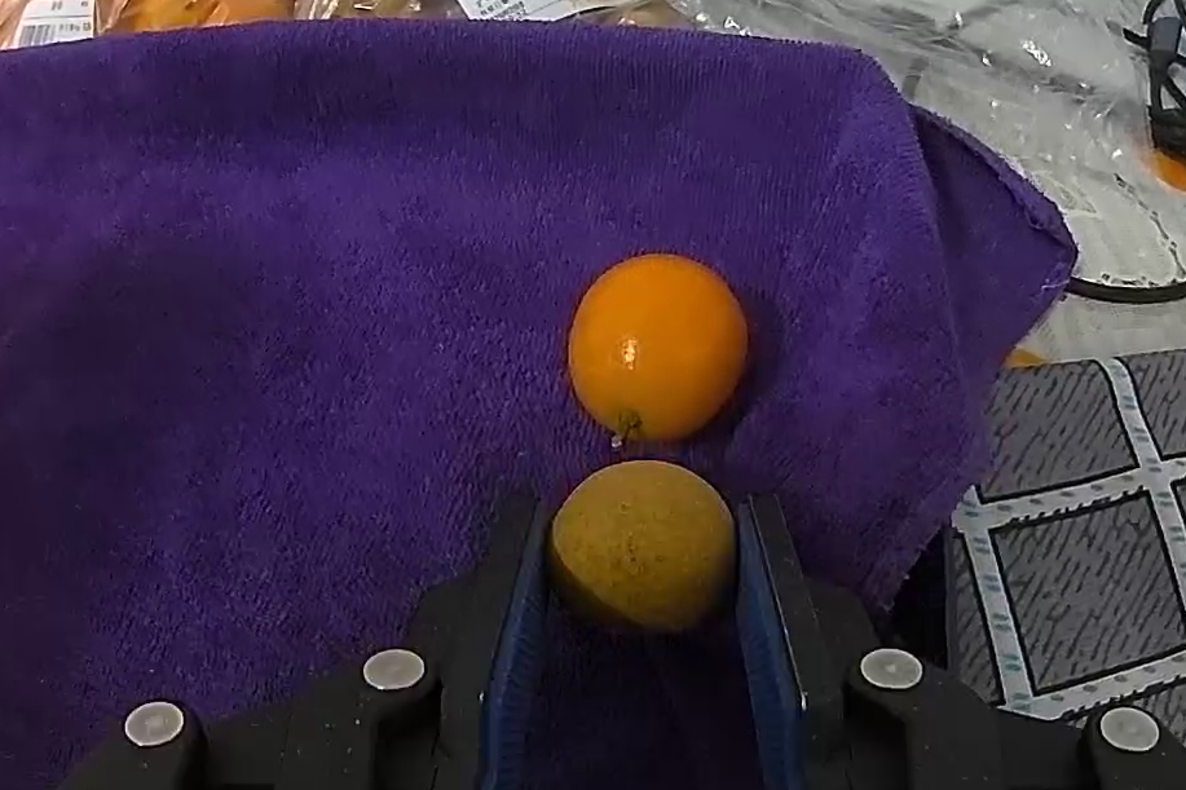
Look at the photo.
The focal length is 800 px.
<question>Considering only the vertical axis of the image, is the dull yellow-brown round fruit at pixel 643,542 down or up from the purple towel at pixel 248,291?</question>
<answer>down</answer>
<question>The dull yellow-brown round fruit at pixel 643,542 is the target. Which way does the purple towel at pixel 248,291 have to move in the image to reach it, right or left?</question>
<answer>right</answer>
<question>With an aperture of 0.6 inches, is the gripper too narrow for the dull yellow-brown round fruit at pixel 643,542?</question>
<answer>yes</answer>
